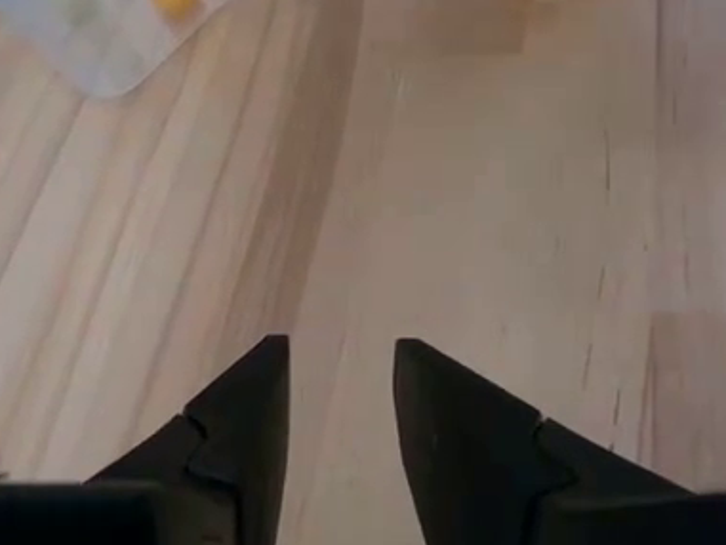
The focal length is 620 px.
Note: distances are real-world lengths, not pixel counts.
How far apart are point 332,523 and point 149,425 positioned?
7.4 centimetres

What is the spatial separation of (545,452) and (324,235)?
16.8 centimetres

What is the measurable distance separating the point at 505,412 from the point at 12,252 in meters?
0.26

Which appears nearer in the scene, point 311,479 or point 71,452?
point 311,479

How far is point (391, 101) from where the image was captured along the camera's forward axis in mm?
251

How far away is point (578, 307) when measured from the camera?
0.650 feet

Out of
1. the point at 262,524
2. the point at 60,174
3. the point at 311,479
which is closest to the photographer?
the point at 262,524

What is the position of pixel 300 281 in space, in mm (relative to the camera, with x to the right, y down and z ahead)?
(-23, 3, 223)

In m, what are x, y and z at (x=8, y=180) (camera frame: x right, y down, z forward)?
(-0.174, -0.045, 0.284)

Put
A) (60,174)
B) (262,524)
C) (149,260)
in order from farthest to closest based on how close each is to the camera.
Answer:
(60,174)
(149,260)
(262,524)

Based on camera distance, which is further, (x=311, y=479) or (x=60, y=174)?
(x=60, y=174)

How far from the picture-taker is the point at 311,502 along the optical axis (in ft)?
0.62

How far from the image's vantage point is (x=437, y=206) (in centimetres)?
22.5

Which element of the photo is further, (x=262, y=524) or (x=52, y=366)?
(x=52, y=366)

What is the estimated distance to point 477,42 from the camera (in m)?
0.25

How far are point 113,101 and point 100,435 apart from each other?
0.17m

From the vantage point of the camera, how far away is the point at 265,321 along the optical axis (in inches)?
8.62

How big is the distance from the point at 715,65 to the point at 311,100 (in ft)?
0.48

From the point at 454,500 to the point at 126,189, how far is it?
8.92 inches

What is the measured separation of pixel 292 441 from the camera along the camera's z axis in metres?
0.20

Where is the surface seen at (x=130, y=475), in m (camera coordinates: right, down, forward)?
(-0.023, 0.020, 0.059)

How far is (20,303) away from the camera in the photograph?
0.25 meters

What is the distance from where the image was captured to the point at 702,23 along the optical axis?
235mm
